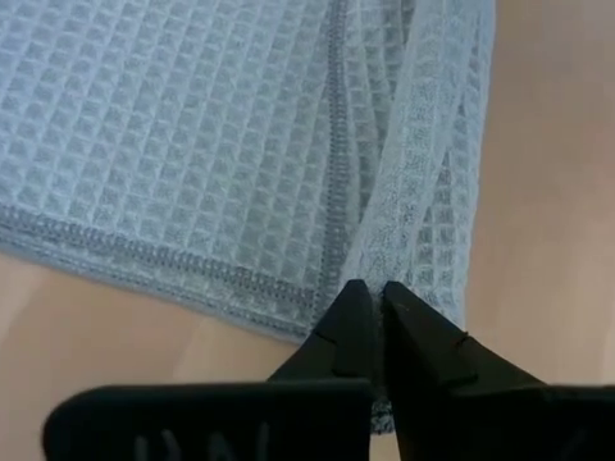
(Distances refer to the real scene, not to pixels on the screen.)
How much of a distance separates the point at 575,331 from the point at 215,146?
14.6 cm

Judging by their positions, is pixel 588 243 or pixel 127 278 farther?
pixel 588 243

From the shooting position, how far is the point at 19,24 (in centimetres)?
14.6

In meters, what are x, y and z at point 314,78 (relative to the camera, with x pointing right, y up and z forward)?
(0.003, 0.056, 0.153)

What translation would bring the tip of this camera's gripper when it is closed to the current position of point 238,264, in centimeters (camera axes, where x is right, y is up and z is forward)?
(-4.1, 0.9, 2.8)

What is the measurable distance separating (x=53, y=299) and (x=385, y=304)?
0.101 m

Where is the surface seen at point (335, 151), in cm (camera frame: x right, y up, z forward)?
(1.0, 2.7, 14.3)

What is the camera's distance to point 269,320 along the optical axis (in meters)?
0.133

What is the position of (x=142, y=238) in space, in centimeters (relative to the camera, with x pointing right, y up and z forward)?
(-5.1, -0.3, 13.5)

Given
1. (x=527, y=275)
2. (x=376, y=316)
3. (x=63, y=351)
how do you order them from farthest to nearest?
(x=527, y=275), (x=63, y=351), (x=376, y=316)

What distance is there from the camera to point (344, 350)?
68 millimetres

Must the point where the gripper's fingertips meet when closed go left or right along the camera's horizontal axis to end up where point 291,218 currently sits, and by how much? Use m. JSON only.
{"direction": "left", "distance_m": 0.024}

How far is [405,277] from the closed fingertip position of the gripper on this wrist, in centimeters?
1.3

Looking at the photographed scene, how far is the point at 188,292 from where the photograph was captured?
133 mm

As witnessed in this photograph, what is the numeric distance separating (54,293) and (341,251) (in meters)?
0.088

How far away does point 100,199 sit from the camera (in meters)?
0.137

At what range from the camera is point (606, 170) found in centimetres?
16.3

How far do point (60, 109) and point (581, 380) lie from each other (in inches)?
7.96

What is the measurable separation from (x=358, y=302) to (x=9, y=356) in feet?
0.340

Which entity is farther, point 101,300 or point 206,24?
point 206,24

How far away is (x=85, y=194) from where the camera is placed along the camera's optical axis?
136 mm

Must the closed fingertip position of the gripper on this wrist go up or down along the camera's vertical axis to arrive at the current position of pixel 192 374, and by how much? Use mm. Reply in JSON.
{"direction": "down", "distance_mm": 24}

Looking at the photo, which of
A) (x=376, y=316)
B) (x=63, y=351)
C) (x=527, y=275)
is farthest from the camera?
(x=527, y=275)

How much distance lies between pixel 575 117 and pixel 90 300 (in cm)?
19.7

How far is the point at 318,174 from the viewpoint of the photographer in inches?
5.63

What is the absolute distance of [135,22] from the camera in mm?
152

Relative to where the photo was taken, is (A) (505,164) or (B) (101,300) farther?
(A) (505,164)
